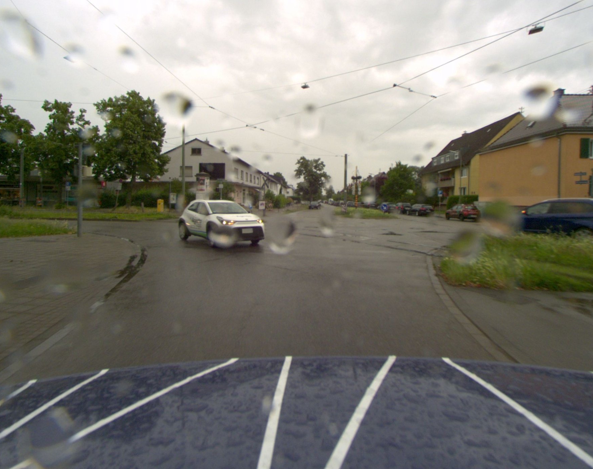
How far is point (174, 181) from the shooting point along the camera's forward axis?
1503 inches

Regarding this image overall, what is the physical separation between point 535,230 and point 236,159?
35.2m

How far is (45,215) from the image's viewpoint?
64.8 ft

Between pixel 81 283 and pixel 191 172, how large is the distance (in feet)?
121

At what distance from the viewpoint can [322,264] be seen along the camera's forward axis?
7.88 meters

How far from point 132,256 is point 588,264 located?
1188 centimetres

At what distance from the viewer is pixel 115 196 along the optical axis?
36.7 metres

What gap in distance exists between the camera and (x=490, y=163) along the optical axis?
30282 mm

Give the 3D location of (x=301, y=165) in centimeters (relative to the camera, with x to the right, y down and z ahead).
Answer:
(122, -1744, 7555)

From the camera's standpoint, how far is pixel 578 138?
71.1 ft

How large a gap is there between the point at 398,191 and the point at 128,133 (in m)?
46.9

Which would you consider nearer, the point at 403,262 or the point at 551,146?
the point at 403,262

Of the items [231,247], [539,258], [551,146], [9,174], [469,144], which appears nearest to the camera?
[539,258]

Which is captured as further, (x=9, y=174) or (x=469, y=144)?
(x=469, y=144)

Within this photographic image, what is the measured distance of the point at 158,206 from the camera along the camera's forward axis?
30.4 m

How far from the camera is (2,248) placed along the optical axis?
9362 millimetres

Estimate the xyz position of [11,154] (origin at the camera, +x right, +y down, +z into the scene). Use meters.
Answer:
(-31.71, -8.87, 32.62)

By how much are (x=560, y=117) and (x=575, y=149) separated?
3.62m

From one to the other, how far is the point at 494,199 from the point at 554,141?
8134 mm

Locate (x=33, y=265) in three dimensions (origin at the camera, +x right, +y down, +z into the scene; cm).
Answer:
(-657, 76, 760)

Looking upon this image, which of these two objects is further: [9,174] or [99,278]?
[9,174]

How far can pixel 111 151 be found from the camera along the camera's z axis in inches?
1156

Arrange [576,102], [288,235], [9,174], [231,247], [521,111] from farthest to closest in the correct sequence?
1. [521,111]
2. [9,174]
3. [576,102]
4. [288,235]
5. [231,247]
